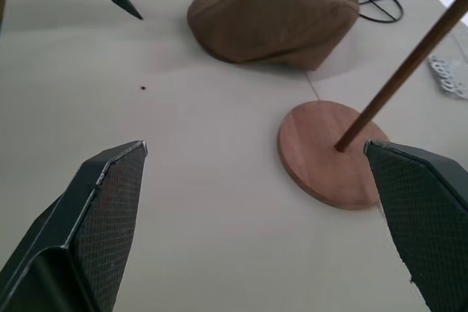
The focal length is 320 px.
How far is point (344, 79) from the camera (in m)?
0.457
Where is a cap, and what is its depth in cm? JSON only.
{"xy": [279, 10], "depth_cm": 40.6}
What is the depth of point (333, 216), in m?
0.325
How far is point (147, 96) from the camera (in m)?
0.379
